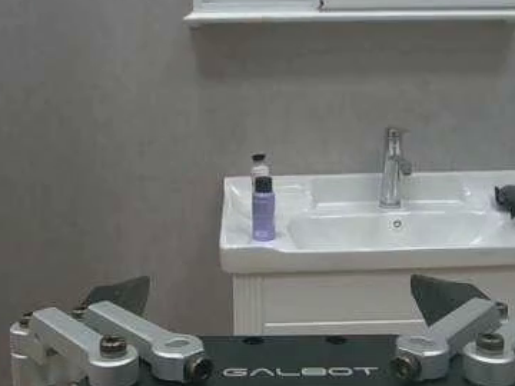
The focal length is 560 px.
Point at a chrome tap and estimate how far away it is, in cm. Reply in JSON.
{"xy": [398, 167], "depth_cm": 128.1}
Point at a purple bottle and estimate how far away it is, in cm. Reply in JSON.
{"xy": [265, 199], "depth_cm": 104.5}
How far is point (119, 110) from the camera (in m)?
1.310
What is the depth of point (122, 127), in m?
1.317
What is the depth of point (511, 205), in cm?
122.9
